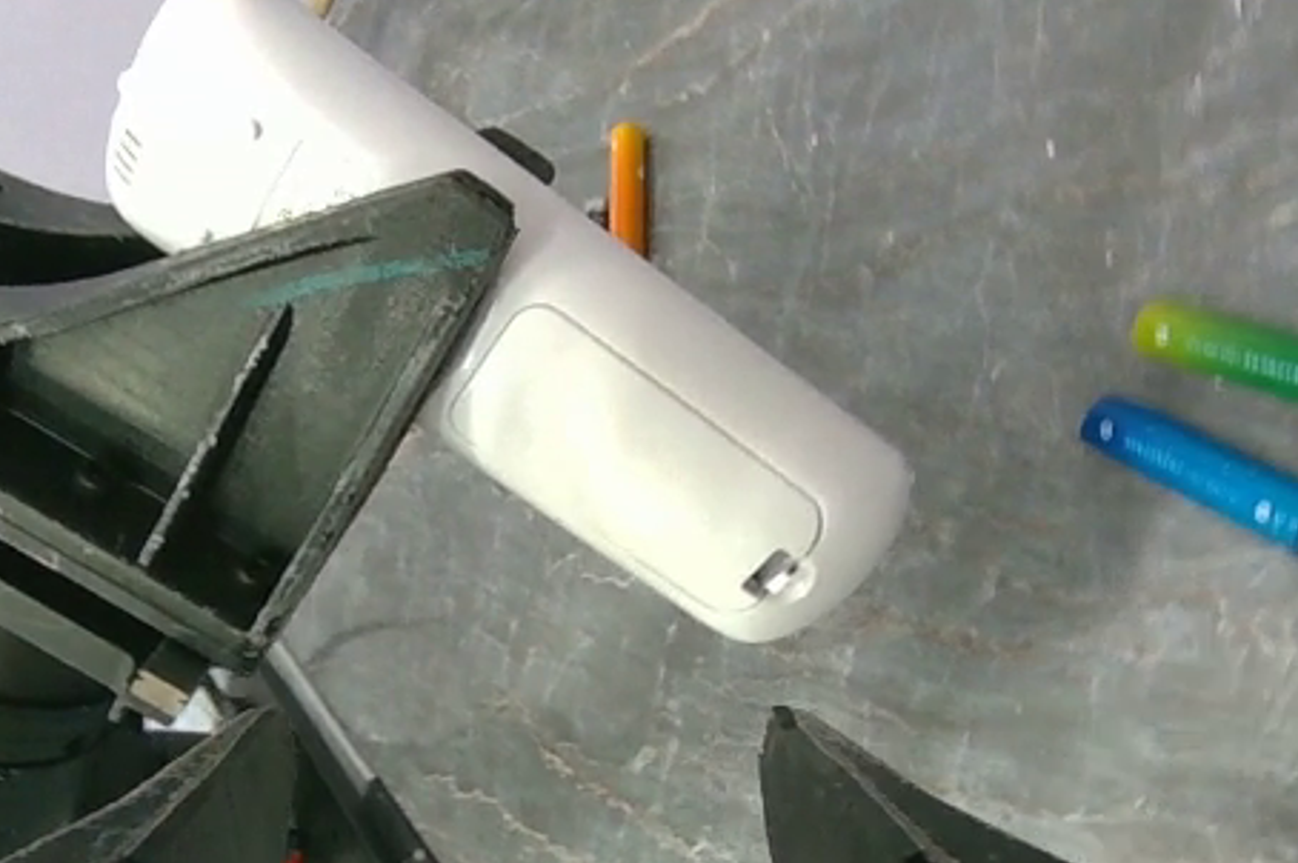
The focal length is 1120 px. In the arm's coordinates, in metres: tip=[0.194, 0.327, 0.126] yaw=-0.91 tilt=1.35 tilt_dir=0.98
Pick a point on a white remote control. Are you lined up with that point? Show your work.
White remote control: at (604, 395)
Spot straight below the gripper: (1003, 791)
Error right in the image ≈ 0.001 m
Error up in the image ≈ 0.054 m
Image right, in the arm's axes = (cos(yaw), sin(yaw)) = (cos(-0.91), sin(-0.91)) = (0.614, -0.790)
Image up, in the arm's axes = (-sin(yaw), cos(yaw)) = (0.790, 0.614)
Move = error right × image right + error up × image up = 0.001 × (0.614, -0.790) + 0.054 × (0.790, 0.614) = (0.043, 0.032) m
Goal = tip + move = (0.194, 0.327) + (0.043, 0.032) = (0.237, 0.359) m
Distance to move = √(0.043² + 0.032²) = 0.054 m
Lined up (within 0.02 m)? 0.054 ≥ 0.02, so no
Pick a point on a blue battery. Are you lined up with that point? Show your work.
Blue battery: at (1207, 470)
Spot straight below the gripper: (1003, 791)
Error right in the image ≈ 0.051 m
Error up in the image ≈ 0.045 m
Image right, in the arm's axes = (cos(yaw), sin(yaw)) = (cos(-0.91), sin(-0.91)) = (0.614, -0.790)
Image up, in the arm's axes = (-sin(yaw), cos(yaw)) = (0.790, 0.614)
Move = error right × image right + error up × image up = 0.051 × (0.614, -0.790) + 0.045 × (0.790, 0.614) = (0.067, -0.013) m
Goal = tip + move = (0.194, 0.327) + (0.067, -0.013) = (0.261, 0.314) m
Distance to move = √(0.067² + (-0.013)²) = 0.068 m
Lined up (within 0.02 m)? 0.068 ≥ 0.02, so no
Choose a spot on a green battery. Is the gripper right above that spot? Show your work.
Green battery: at (1259, 355)
Spot straight below the gripper: (1003, 791)
Error right in the image ≈ 0.062 m
Error up in the image ≈ 0.061 m
Image right, in the arm's axes = (cos(yaw), sin(yaw)) = (cos(-0.91), sin(-0.91)) = (0.614, -0.790)
Image up, in the arm's axes = (-sin(yaw), cos(yaw)) = (0.790, 0.614)
Move = error right × image right + error up × image up = 0.062 × (0.614, -0.790) + 0.061 × (0.790, 0.614) = (0.086, -0.012) m
Goal = tip + move = (0.194, 0.327) + (0.086, -0.012) = (0.280, 0.315) m
Distance to move = √(0.086² + (-0.012)²) = 0.087 m
Lined up (within 0.02 m)? 0.087 ≥ 0.02, so no
